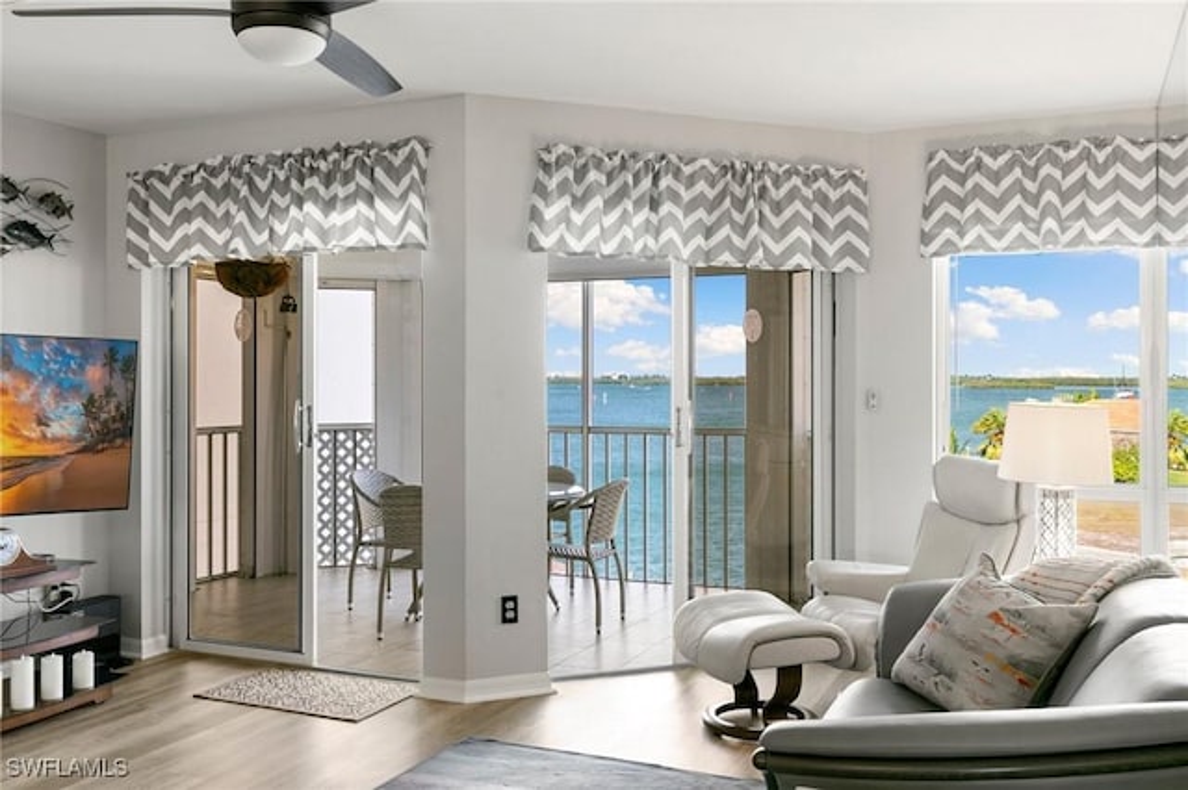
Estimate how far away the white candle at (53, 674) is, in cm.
417.2
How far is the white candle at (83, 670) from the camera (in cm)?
430.5
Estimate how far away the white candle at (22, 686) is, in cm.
404.7
